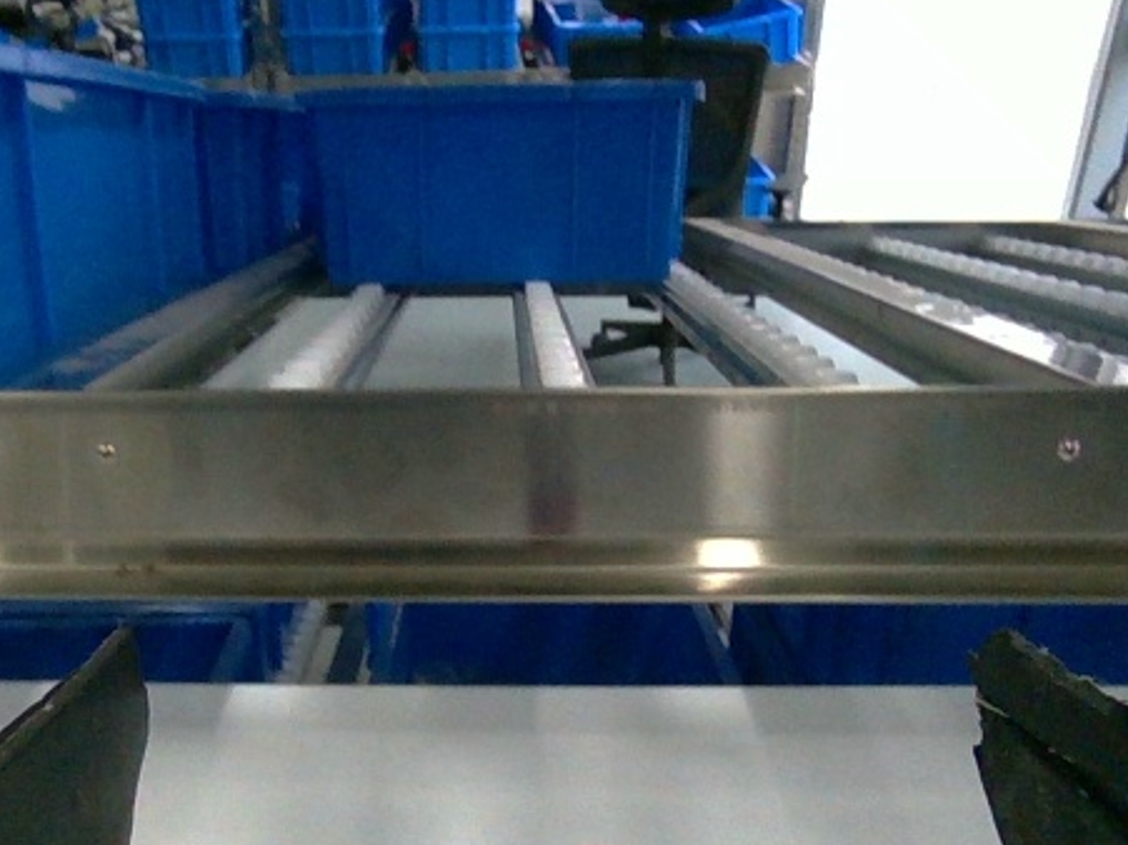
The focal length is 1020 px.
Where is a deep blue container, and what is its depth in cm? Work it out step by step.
Location: (538, 181)
Opposite edges: (322, 186), (685, 181)
Size in the image = √((685 − 322)² + (186 − 181)²) = 363 px
Real size ≈ 31.7 cm
Distance from the camera = focal length × real size / size in the image = 1020 × 31.7 / 363 = 89.1 cm
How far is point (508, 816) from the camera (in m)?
0.439
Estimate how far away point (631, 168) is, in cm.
87.7
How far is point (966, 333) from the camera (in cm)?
55.1
